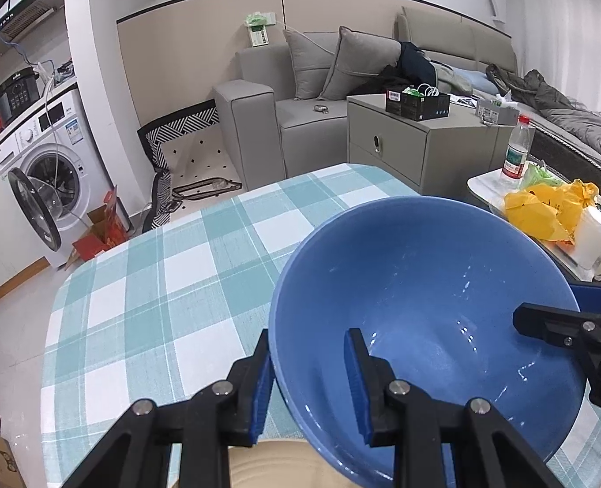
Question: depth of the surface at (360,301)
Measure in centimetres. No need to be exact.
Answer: 16 centimetres

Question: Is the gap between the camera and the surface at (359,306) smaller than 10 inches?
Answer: yep

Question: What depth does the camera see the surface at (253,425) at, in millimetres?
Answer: 64 millimetres

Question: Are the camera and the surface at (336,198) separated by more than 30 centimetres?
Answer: yep

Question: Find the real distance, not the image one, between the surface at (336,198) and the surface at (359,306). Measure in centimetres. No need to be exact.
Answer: 31 centimetres

